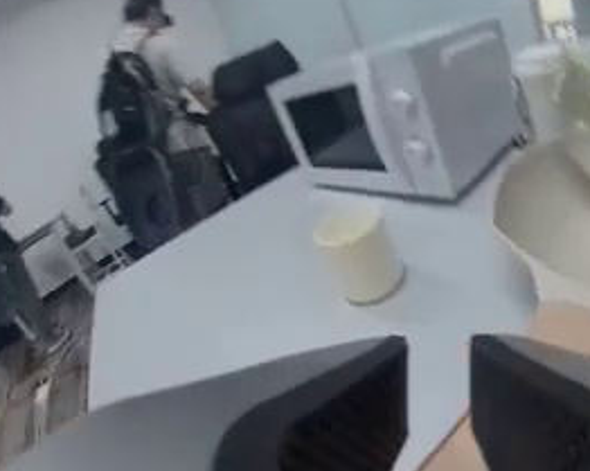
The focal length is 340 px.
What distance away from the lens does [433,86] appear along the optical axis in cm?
40.4

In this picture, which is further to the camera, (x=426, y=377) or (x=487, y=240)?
(x=487, y=240)

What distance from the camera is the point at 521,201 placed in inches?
12.43

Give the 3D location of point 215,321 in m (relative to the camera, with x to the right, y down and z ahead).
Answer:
(-0.113, 0.119, 0.498)

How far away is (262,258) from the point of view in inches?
23.75

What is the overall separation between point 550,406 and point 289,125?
729mm

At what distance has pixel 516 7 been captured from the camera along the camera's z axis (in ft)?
2.702

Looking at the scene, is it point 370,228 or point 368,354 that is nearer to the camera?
point 368,354

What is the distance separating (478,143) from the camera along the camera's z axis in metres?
0.466

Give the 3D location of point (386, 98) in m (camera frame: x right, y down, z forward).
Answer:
(0.122, -0.195, 0.444)

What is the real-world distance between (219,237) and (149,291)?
18.2cm

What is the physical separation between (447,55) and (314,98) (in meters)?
0.265

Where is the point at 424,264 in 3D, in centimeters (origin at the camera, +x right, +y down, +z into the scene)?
(15.4, 3.9, 39.6)

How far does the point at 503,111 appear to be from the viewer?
485mm

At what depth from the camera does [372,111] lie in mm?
466

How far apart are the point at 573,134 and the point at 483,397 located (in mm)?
403

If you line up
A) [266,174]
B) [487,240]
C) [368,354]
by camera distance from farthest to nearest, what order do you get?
1. [266,174]
2. [487,240]
3. [368,354]

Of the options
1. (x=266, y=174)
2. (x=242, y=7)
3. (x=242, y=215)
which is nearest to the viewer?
(x=242, y=215)

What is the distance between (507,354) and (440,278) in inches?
11.84

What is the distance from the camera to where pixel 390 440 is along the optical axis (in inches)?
3.98

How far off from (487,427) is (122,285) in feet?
2.635

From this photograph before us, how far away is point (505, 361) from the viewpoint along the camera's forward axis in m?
0.078

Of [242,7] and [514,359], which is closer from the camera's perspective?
[514,359]
